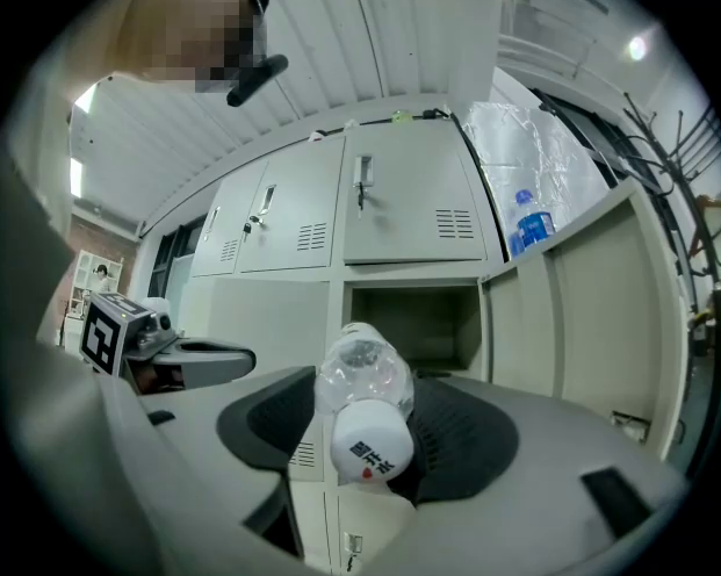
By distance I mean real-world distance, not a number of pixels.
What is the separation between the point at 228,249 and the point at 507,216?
69.6cm

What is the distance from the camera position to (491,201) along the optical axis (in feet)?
0.913

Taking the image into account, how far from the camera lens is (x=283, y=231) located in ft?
1.278

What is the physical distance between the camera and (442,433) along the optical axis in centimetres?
6.1

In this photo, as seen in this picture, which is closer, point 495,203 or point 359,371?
point 359,371

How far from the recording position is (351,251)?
30.4 cm

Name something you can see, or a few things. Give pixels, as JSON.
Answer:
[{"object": "water bottle", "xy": [362, 389]}]

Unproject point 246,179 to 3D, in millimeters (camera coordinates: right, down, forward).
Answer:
(-411, -387, 504)

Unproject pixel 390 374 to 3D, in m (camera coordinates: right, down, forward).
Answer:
(0.016, 0.045, 0.085)

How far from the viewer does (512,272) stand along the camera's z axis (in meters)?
0.181

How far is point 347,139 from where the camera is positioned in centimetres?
41.4

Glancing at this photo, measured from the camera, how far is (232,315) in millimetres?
305

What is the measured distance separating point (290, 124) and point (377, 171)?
5.001ft

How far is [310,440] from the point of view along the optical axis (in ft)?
0.879

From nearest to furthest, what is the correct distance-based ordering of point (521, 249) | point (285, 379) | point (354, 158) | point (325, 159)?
point (285, 379) < point (521, 249) < point (354, 158) < point (325, 159)

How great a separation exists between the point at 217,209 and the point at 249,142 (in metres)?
1.439

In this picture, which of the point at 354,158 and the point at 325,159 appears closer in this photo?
the point at 354,158

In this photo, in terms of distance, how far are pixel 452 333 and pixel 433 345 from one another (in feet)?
0.275
